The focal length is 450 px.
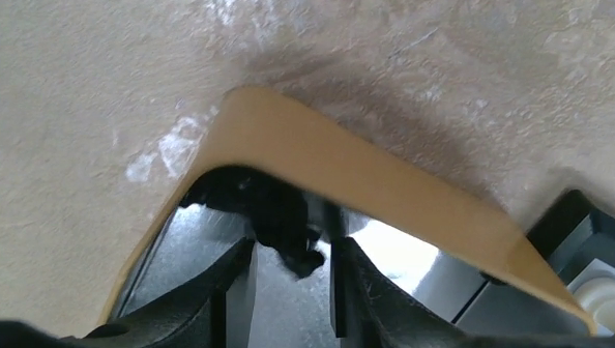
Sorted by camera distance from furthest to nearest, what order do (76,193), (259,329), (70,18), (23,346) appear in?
(259,329), (76,193), (70,18), (23,346)

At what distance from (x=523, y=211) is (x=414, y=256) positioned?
4.1 centimetres

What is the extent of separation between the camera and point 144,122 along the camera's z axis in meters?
0.14

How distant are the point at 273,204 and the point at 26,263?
0.10 m

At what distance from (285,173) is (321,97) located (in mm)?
53

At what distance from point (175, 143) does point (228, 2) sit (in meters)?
0.05

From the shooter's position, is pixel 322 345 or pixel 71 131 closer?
pixel 71 131

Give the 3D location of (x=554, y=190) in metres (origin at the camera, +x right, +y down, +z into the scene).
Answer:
(0.086, 0.006, 0.151)

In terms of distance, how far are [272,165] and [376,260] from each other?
83 millimetres

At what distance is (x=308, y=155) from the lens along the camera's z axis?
103mm

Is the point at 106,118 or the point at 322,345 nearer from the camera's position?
the point at 106,118

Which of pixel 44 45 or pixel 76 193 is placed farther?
pixel 76 193

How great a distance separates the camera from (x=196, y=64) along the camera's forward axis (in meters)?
0.13

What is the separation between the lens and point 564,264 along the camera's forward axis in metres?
0.14

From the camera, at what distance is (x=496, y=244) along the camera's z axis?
0.12 metres

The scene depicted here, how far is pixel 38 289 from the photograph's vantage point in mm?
166

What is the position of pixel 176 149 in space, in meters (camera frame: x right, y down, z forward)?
(-0.041, -0.008, 0.143)

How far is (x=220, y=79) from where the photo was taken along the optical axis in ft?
0.44

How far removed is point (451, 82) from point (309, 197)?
2.22 inches

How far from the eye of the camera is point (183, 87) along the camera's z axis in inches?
5.28

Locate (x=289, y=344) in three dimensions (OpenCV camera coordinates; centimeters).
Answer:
(-0.7, 6.8, 17.8)

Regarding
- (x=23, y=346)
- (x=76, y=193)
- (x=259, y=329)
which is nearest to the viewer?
(x=23, y=346)

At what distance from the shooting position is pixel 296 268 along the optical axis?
16.0 centimetres
